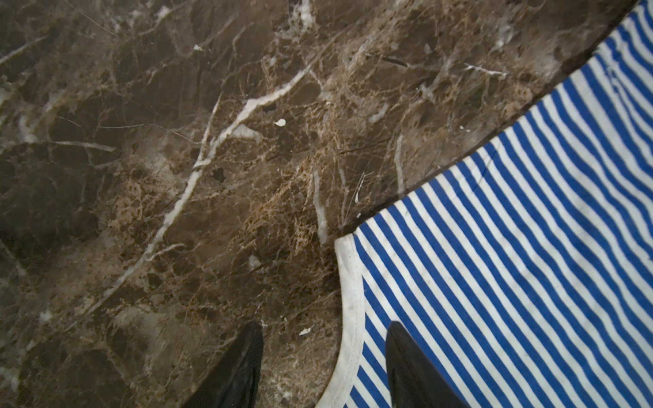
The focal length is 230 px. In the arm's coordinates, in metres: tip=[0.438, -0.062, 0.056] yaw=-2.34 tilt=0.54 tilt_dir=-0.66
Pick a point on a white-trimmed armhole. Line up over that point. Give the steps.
White-trimmed armhole: pixel (350, 265)
Spot straight below the gripper: (328, 297)
Offset right in the picture ~ 0.012 m
Offset up in the picture ~ 0.020 m
Picture right, in the arm's axes = (cos(yaw), sin(yaw)) = (cos(-2.34), sin(-2.34)) = (-0.696, -0.718)
Picture up, in the arm's axes = (-sin(yaw), cos(yaw)) = (0.718, -0.696)
Move = offset right * picture right + offset up * picture up = 0.012 * (-0.696, -0.718) + 0.020 * (0.718, -0.696) = (0.006, -0.023) m
Goal = tip + move = (0.438, -0.062) + (0.006, -0.023) = (0.444, -0.085) m
Distance to move = sqrt(0.006**2 + (-0.023)**2) = 0.024 m
Already lined up (within 0.02 m)? 0.024 >= 0.02, so no
